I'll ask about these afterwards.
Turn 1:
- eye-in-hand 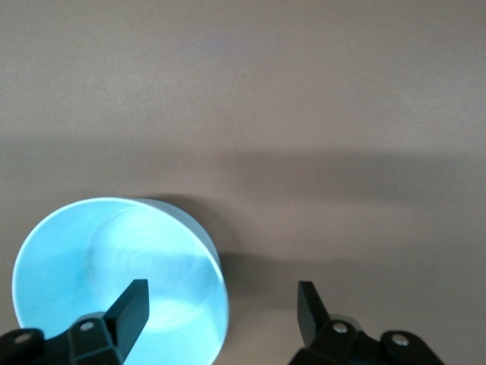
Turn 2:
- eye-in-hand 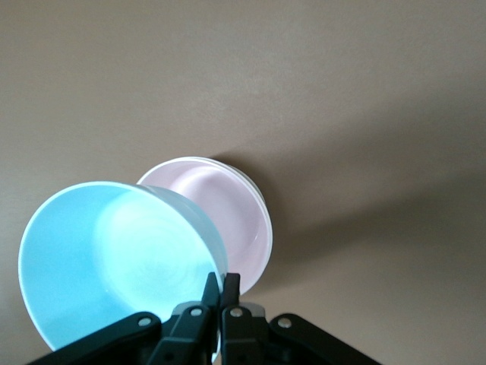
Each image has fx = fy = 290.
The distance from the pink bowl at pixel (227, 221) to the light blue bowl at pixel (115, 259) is 10.0 centimeters.
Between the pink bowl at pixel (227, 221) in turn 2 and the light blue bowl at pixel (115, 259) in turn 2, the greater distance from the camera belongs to the pink bowl.
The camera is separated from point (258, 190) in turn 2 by 25.1 centimeters.
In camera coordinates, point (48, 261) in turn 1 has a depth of 16.8 centimeters.
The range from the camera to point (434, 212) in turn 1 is 17.9 centimeters.
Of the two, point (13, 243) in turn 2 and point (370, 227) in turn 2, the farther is point (13, 243) in turn 2.
